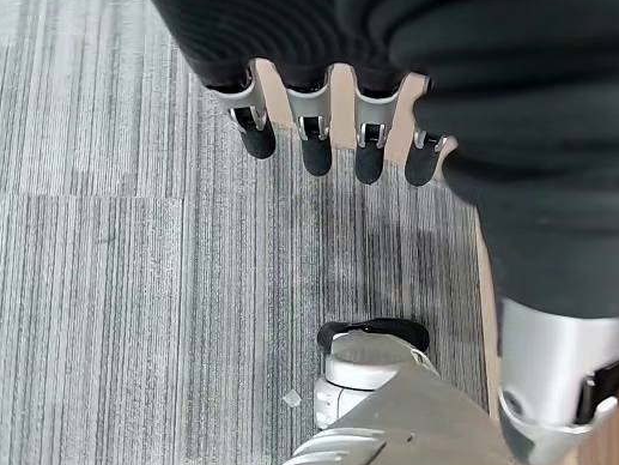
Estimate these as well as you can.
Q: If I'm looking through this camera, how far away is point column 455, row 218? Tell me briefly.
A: Looking through the camera, point column 455, row 218 is about 676 millimetres away.
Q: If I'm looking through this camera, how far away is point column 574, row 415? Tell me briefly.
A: Looking through the camera, point column 574, row 415 is about 70 millimetres away.
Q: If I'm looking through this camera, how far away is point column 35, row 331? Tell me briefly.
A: Looking through the camera, point column 35, row 331 is about 599 millimetres away.
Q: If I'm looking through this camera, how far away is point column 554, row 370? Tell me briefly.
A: Looking through the camera, point column 554, row 370 is about 67 millimetres away.
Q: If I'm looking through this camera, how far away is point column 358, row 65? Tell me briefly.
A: Looking through the camera, point column 358, row 65 is about 87 millimetres away.
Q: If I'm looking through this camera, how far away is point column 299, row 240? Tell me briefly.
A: Looking through the camera, point column 299, row 240 is about 652 millimetres away.
